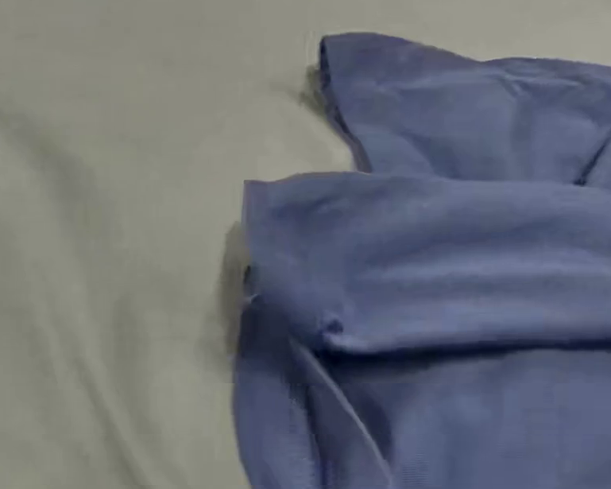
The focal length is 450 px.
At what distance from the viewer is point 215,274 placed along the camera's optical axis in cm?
14.5

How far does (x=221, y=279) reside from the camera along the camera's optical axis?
144 mm

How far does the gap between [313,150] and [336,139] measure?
0.043 ft

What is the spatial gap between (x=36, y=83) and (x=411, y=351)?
28.7cm

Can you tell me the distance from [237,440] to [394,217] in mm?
94

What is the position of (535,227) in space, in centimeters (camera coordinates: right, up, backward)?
(8.8, 1.0, -16.1)

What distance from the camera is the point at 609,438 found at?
0.125 meters

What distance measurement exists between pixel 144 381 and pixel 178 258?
46mm

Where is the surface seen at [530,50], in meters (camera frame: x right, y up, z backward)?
(0.157, 0.148, -0.288)

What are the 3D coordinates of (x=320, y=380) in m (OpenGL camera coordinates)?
(0.004, -0.038, -0.122)

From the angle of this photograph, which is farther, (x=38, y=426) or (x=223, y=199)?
(x=223, y=199)

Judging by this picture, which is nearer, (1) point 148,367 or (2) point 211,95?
(1) point 148,367

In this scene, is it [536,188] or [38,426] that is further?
[536,188]

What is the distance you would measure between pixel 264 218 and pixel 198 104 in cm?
9.1

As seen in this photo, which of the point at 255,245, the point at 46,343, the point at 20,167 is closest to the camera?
the point at 46,343

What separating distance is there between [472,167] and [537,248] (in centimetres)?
4.3

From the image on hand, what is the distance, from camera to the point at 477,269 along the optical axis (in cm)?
15.5

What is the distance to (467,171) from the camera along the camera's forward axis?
0.178 m

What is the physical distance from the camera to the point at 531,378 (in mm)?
138

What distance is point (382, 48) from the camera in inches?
8.67

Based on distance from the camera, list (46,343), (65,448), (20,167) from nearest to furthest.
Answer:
(65,448) → (46,343) → (20,167)

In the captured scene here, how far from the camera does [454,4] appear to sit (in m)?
0.356

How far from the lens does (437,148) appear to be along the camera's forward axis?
7.30 inches
